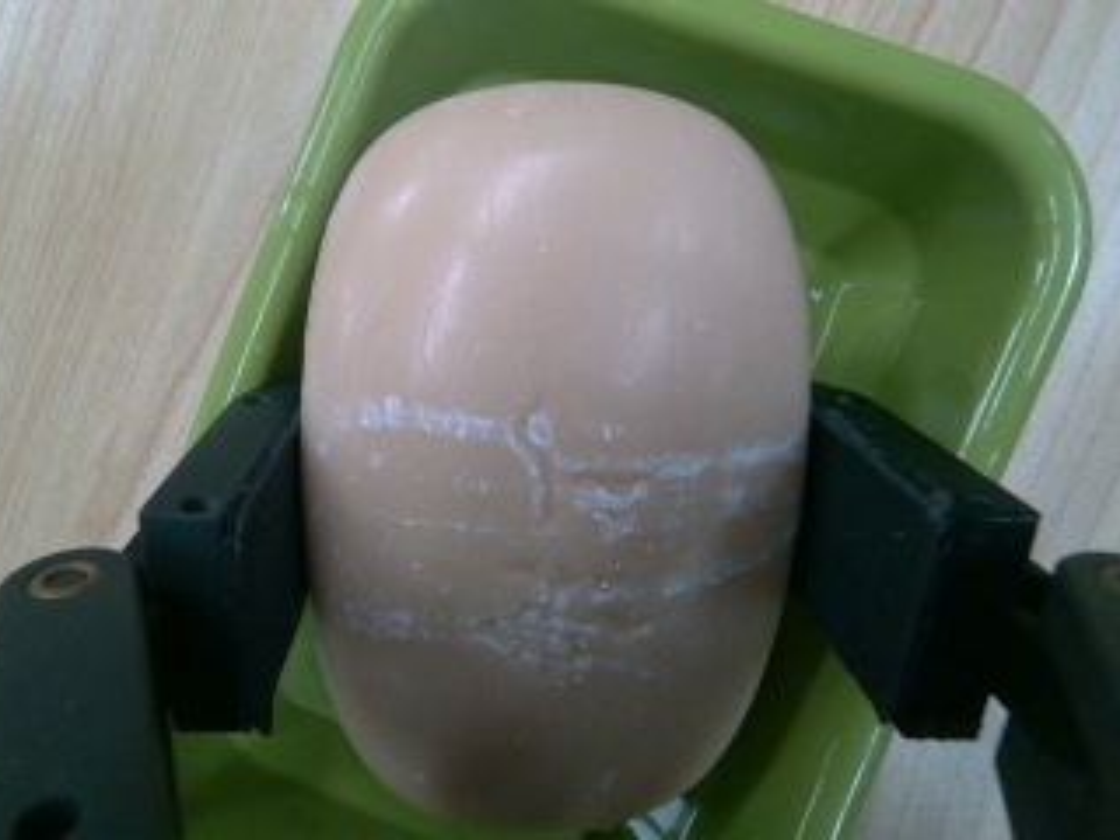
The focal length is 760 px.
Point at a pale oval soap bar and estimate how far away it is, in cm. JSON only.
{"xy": [554, 383], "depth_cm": 6.8}
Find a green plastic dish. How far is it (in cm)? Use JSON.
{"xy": [922, 166], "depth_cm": 9.2}
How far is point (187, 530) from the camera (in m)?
0.066
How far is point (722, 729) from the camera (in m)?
0.083
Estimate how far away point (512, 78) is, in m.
0.102
